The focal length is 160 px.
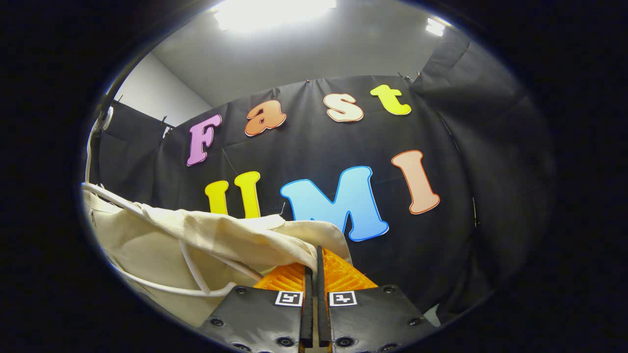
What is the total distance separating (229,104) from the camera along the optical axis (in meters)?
0.810

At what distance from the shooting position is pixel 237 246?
10.6 cm

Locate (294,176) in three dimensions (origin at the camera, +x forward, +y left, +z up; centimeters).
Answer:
(63.2, 8.5, 1.9)

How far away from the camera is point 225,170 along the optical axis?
684mm

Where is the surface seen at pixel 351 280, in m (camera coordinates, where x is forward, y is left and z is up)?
(0.079, -0.023, -0.073)

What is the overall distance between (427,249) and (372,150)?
58.4 cm

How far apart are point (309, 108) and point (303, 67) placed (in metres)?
1.314

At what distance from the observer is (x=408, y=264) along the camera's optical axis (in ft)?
1.654

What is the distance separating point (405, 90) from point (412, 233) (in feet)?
3.353

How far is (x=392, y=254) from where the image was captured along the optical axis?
523 millimetres

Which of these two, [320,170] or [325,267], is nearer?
[325,267]

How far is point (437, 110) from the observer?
63.9cm

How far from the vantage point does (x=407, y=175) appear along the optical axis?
604 millimetres

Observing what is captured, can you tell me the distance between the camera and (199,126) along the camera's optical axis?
784 millimetres

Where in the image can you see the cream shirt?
(216, 235)

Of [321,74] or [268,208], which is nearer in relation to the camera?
[268,208]

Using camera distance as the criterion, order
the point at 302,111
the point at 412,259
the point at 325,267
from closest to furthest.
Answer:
the point at 325,267
the point at 412,259
the point at 302,111

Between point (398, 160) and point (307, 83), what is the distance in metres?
0.759
